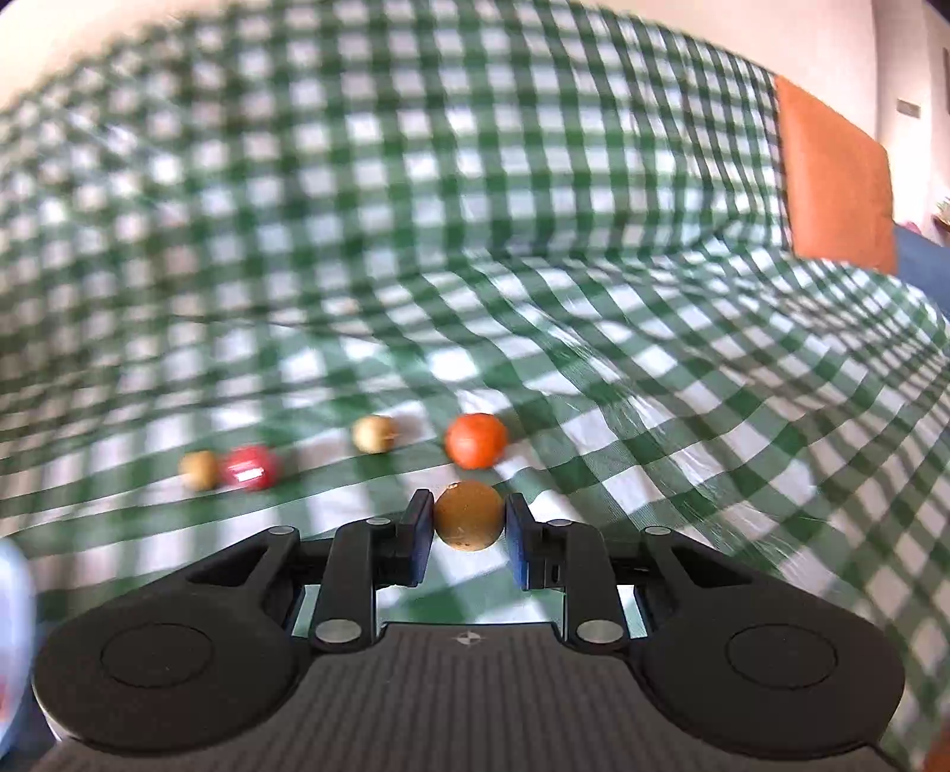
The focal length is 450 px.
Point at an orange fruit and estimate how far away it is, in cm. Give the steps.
Pixel: (476, 438)
Opposite edges: (445, 441), (506, 441)
Size in the image = 506 - 445 = 61 px
Physical size ~ 4.0 cm
Distance from the camera = focal length * physical size / size in the image = 450 * 4.0 / 61 = 29.5 cm
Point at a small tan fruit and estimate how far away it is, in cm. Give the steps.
Pixel: (374, 432)
Opposite edges: (374, 415), (374, 453)
Size in the image = 453 - 415 = 38 px
Physical size ~ 2.6 cm
Distance from the camera = focal length * physical size / size in the image = 450 * 2.6 / 38 = 30.8 cm
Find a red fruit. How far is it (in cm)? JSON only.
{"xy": [252, 465], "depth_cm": 26.1}
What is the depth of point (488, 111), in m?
0.471
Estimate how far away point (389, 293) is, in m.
0.498
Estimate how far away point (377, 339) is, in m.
0.405
